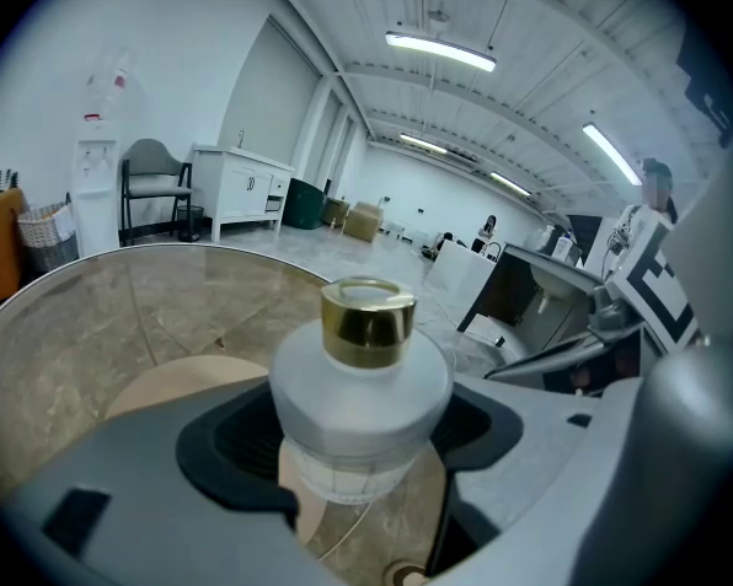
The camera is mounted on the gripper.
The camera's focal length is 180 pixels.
The point at (444, 146) lies at roughly 3.82 meters from the camera.
Relative to the camera, the point at (267, 124) sits at a depth of 1.68 meters.
The camera sees the point at (325, 160) at a depth of 3.38 meters.
The distance from the camera to the point at (423, 220) is 5.25 meters.
The distance between the lens and the point at (460, 290) is 2.23 meters.
The point at (367, 176) is at a depth of 5.03 meters.
The z-distance from the camera to the point at (448, 125) is 2.97 meters.
